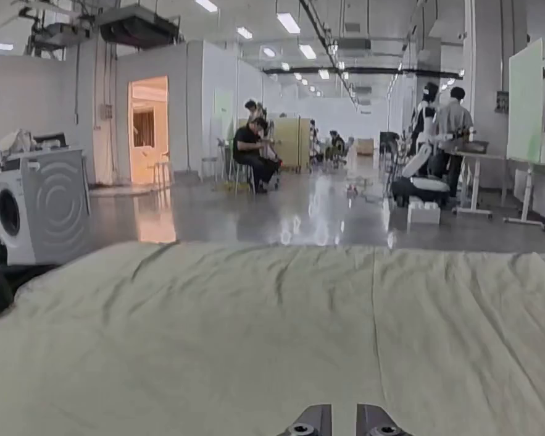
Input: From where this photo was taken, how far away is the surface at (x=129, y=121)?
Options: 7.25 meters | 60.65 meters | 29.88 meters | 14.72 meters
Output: 7.25 meters
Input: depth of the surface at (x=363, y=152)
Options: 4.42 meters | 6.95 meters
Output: 6.95 meters
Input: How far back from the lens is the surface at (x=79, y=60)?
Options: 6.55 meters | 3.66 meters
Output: 6.55 meters
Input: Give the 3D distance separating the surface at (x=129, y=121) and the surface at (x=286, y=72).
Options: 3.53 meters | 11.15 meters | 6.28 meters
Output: 3.53 meters
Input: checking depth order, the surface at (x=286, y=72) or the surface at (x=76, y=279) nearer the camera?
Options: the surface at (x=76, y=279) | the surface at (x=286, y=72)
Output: the surface at (x=76, y=279)
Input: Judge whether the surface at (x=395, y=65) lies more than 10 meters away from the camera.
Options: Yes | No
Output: No
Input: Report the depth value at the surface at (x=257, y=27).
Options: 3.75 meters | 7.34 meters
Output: 7.34 meters
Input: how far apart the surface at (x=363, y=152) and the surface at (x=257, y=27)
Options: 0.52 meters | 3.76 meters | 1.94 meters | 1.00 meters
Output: 3.76 meters
